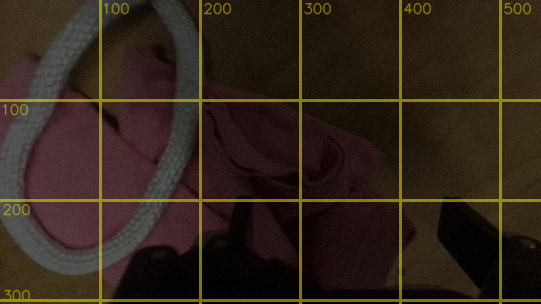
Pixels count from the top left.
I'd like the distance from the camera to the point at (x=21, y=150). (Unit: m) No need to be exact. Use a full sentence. Along the camera's viewing axis, the point at (x=21, y=150) is 0.19m out.
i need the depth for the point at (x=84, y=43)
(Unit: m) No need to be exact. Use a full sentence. The distance between the lens and the point at (x=84, y=43) is 0.18m.
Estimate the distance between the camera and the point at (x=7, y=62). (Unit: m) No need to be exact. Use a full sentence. The camera sees the point at (x=7, y=62) at a depth of 0.20m.
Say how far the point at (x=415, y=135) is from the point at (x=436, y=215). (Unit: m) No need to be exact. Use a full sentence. Taking depth into account, the point at (x=415, y=135) and the point at (x=436, y=215) are 0.05m apart.
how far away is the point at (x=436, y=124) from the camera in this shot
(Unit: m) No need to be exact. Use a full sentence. The point at (x=436, y=124) has a depth from the camera of 0.21m.
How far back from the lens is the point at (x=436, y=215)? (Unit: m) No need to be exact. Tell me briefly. The point at (x=436, y=215) appears at a camera distance of 0.22m.
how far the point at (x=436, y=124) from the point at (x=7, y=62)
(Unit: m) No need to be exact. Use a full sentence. The point at (x=436, y=124) and the point at (x=7, y=62) sit about 0.25m from each other.
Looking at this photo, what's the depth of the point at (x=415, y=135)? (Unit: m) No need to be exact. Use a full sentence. The z-distance from the camera to the point at (x=415, y=135) is 0.21m.
